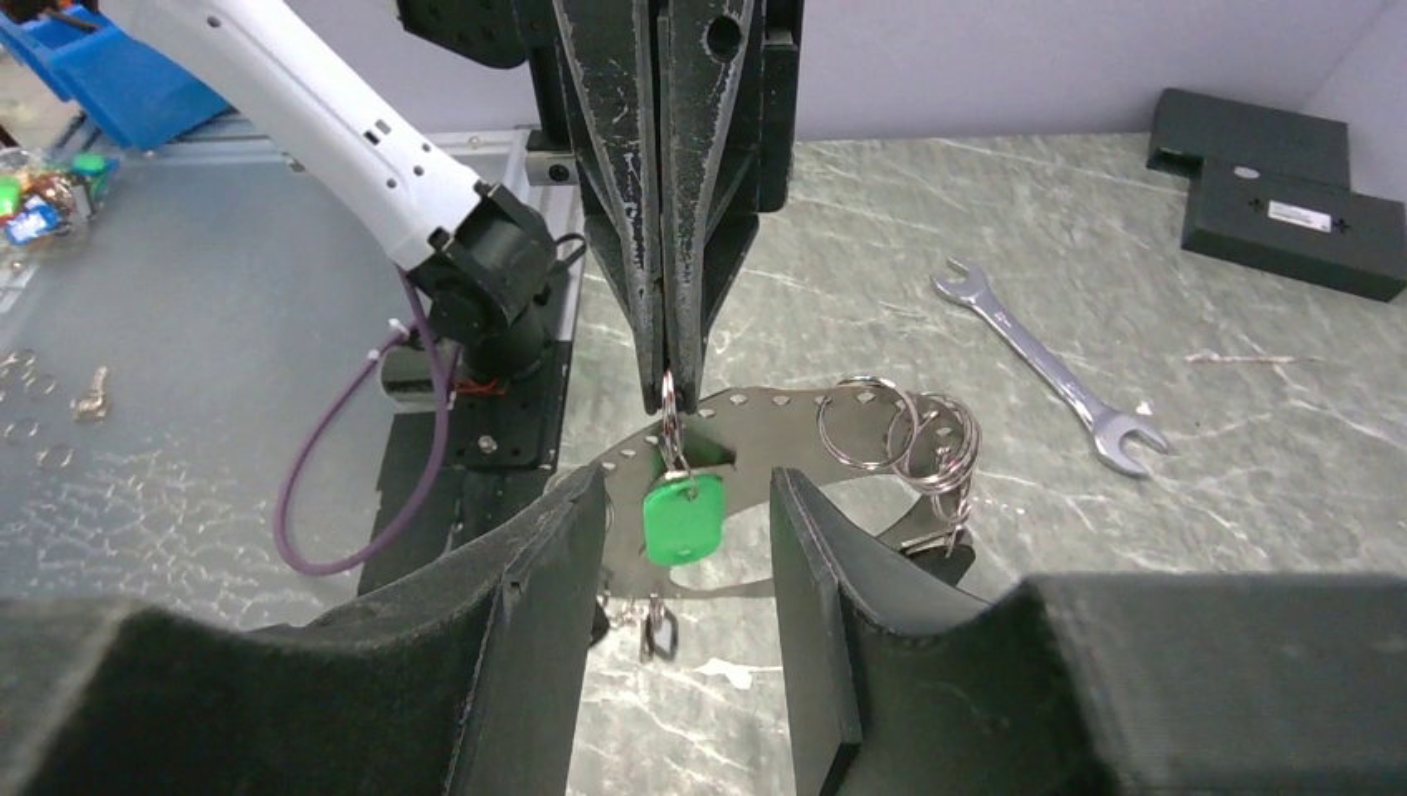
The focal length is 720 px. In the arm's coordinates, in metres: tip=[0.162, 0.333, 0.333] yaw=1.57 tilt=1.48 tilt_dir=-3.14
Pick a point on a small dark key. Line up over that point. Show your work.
Small dark key: at (659, 627)
Going straight down, the gripper lands at: (725, 750)
Offset right in the picture ~ -0.041 m
Offset up in the picture ~ 0.070 m
Picture right, in the arm's axes = (cos(yaw), sin(yaw)) = (cos(1.57), sin(1.57)) = (0.001, 1.000)
Picture up, in the arm's axes = (-sin(yaw), cos(yaw)) = (-1.000, 0.001)
Move = offset right * picture right + offset up * picture up = -0.041 * (0.001, 1.000) + 0.070 * (-1.000, 0.001) = (-0.070, -0.041) m
Target = tip + move = (0.162, 0.333) + (-0.070, -0.041) = (0.092, 0.292) m
Distance to move = sqrt((-0.070)**2 + (-0.041)**2) = 0.081 m
Already lined up (within 0.02 m)? 0.081 >= 0.02, so no
